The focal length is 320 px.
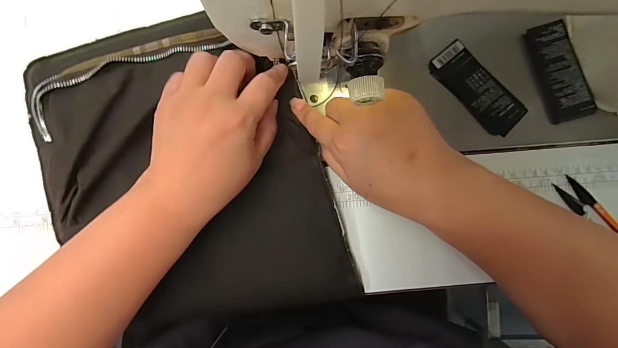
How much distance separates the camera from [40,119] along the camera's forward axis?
0.952ft

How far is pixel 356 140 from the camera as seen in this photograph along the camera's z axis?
9.16 inches

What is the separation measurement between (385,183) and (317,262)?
10.2 cm

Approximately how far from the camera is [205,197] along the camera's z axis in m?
0.245

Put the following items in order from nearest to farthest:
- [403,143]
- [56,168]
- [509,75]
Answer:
[403,143] → [56,168] → [509,75]

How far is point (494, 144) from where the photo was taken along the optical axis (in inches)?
11.99

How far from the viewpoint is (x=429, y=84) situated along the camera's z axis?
1.001 feet

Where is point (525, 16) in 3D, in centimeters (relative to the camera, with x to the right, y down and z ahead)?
(20.1, -14.6, 29.7)

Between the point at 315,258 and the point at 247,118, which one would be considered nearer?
the point at 247,118

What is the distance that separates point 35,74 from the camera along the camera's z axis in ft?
0.973

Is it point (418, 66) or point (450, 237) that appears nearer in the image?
point (450, 237)

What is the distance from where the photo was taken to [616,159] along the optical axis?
299 millimetres

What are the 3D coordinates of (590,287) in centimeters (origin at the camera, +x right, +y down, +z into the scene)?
(19.6, 7.9, 22.2)

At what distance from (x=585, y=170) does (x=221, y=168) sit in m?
0.329

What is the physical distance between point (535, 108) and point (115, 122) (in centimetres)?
39.4

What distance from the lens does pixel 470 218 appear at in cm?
23.5

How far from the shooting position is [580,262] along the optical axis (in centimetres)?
21.9

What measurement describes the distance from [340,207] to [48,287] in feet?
0.730

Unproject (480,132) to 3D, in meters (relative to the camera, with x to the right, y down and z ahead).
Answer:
(0.162, -0.039, 0.302)

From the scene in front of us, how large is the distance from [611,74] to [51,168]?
49.9 cm

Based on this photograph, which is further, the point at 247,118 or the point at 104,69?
the point at 104,69

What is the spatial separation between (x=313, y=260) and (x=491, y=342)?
32.24 inches

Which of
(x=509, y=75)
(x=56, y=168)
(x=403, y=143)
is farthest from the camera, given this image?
(x=509, y=75)
